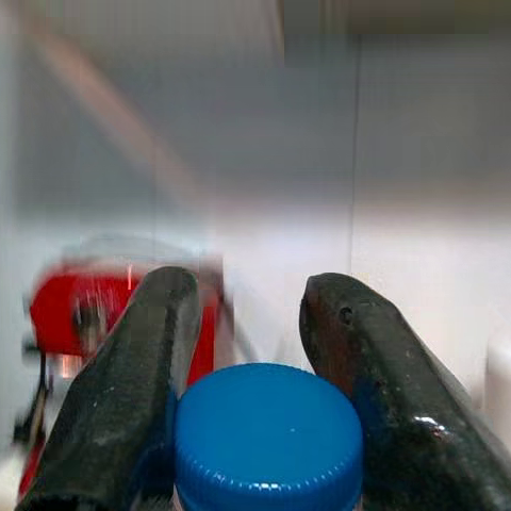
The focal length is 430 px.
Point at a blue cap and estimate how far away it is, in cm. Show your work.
Pixel: (269, 437)
Edge pixels: (176, 437), (361, 437)
Size in the image = 361 - 176 = 185 px
Real size ≈ 2.6 cm
Depth = focal length * real size / size in the image = 430 * 2.6 / 185 = 6.0 cm
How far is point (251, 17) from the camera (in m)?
0.555
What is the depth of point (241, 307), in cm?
60.7
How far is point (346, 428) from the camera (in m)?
0.062
